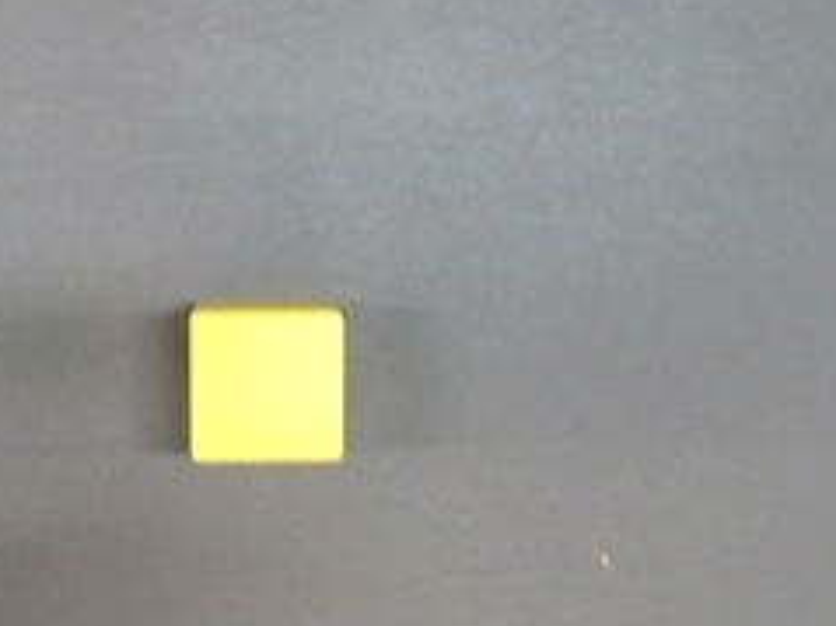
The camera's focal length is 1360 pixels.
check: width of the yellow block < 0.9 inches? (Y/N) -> N.
